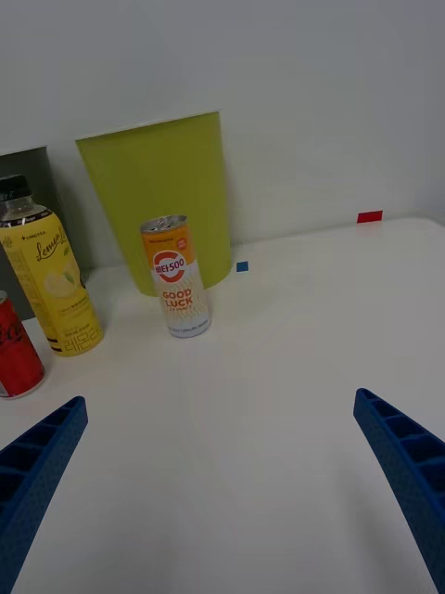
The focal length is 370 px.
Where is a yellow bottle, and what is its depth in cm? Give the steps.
Location: (48, 280)
Opposite edges: (16, 277), (72, 251)
Size in the image = √((72 - 16)² + (277 - 251)²) = 62 px
True size ≈ 6.5 cm
Distance from the camera = focal length × true size / size in the image = 370 × 6.5 / 62 = 38.8 cm
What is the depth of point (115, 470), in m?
0.282
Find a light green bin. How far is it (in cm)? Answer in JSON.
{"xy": [167, 200], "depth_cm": 46.1}
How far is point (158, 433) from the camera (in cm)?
30.7
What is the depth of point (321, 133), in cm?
58.7
